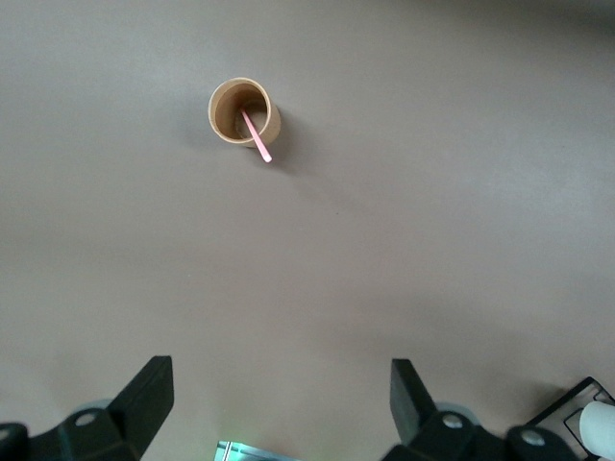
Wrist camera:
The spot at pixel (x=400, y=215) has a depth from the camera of 61 cm.
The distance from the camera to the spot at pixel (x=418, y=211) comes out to 61 cm.
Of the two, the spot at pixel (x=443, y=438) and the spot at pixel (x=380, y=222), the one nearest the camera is the spot at pixel (x=443, y=438).
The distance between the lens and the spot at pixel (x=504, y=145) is 59 cm.
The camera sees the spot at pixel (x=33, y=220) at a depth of 63 cm.
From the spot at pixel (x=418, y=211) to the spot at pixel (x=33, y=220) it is 66 cm.
